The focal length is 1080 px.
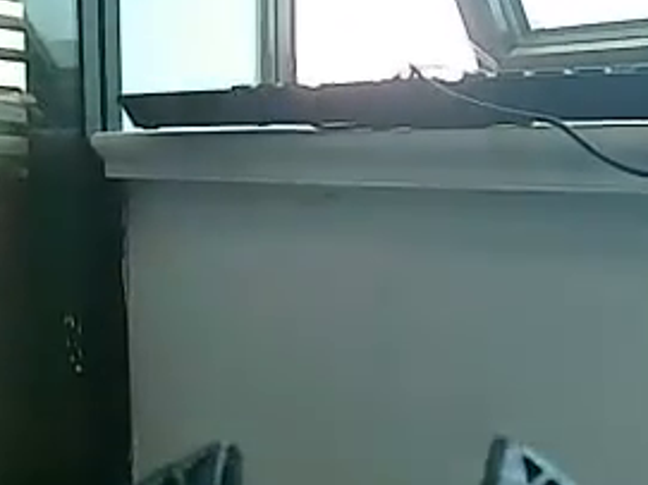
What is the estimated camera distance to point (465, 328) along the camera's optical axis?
1.927ft

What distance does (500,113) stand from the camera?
51.8 cm

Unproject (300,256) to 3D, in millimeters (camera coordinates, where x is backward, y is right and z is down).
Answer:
(-671, -15, 9)

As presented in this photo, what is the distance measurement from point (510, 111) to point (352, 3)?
1.254ft

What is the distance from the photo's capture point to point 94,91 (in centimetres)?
78.5

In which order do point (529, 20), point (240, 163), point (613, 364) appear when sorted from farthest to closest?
point (529, 20), point (240, 163), point (613, 364)

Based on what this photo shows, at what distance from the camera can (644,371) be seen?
51.5 cm

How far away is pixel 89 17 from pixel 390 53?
0.239 meters

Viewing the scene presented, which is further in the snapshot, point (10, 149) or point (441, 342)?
point (10, 149)

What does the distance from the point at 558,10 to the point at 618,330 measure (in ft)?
1.276

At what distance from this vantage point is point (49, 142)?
30.48 inches

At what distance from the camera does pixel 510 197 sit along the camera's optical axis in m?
0.556

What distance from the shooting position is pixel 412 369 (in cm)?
61.5

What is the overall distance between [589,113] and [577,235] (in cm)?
7.1

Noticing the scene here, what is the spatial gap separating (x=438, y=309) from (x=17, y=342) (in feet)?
1.084

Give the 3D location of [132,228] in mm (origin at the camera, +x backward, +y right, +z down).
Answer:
(-792, -141, -10)

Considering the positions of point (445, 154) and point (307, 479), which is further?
point (307, 479)

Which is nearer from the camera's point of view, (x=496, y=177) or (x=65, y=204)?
(x=496, y=177)

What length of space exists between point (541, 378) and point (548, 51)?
373 millimetres

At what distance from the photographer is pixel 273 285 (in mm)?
692

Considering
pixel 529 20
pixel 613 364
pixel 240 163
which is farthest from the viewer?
pixel 529 20

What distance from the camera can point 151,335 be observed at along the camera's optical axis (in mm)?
787

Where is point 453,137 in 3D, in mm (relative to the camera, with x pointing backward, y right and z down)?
(-543, 65, -53)
